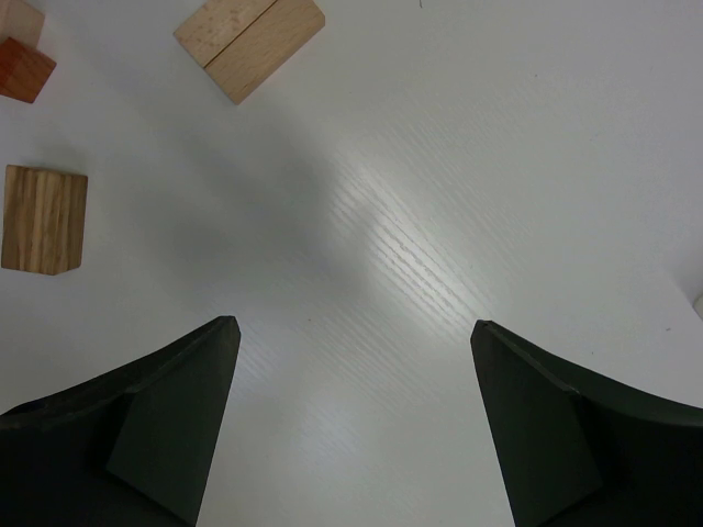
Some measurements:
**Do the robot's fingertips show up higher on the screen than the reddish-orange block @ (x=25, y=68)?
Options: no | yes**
no

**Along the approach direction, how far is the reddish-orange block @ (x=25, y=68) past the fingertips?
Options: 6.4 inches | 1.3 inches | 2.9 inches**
6.4 inches

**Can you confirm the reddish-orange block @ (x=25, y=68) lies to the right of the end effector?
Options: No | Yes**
No

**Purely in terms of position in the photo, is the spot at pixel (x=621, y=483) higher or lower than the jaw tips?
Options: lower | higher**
lower

